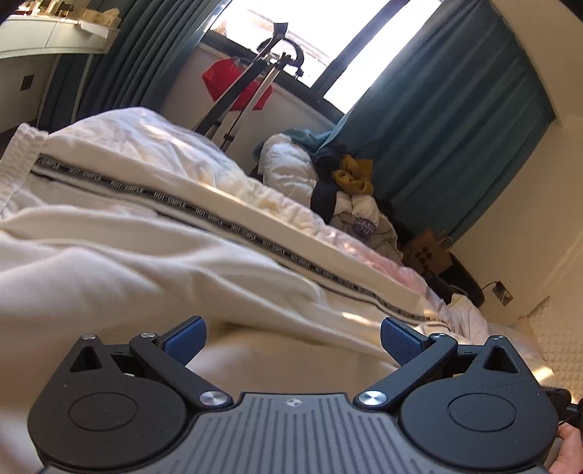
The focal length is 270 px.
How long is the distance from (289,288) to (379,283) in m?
0.297

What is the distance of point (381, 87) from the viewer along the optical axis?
128.6 cm

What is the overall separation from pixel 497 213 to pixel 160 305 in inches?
96.03

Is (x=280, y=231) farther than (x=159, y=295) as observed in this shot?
Yes

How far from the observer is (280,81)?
1.404 metres

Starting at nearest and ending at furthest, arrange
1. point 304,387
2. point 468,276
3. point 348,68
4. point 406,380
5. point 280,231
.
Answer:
point 406,380
point 304,387
point 280,231
point 348,68
point 468,276

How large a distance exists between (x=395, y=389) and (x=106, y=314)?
15.6 centimetres

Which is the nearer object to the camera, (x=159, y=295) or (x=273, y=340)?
(x=159, y=295)

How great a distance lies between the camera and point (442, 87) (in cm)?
133.6

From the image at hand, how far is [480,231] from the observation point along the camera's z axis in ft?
6.188

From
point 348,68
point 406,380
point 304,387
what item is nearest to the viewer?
point 406,380

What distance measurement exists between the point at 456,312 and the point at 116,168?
1224mm

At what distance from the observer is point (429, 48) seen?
1.168 metres

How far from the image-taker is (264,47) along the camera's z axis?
3.564ft

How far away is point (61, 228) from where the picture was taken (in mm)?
175

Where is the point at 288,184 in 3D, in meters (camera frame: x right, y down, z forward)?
(-0.024, -0.279, 1.080)

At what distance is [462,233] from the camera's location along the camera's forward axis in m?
2.018

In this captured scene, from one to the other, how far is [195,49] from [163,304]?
163.2 centimetres

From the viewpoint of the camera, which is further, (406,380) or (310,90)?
(310,90)

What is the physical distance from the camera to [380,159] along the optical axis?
5.318ft

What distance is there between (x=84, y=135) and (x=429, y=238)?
195.7 cm

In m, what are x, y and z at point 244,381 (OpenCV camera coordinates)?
(-0.039, 0.102, 0.196)

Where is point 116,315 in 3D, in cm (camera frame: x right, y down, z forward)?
(-11.0, 3.9, 13.8)
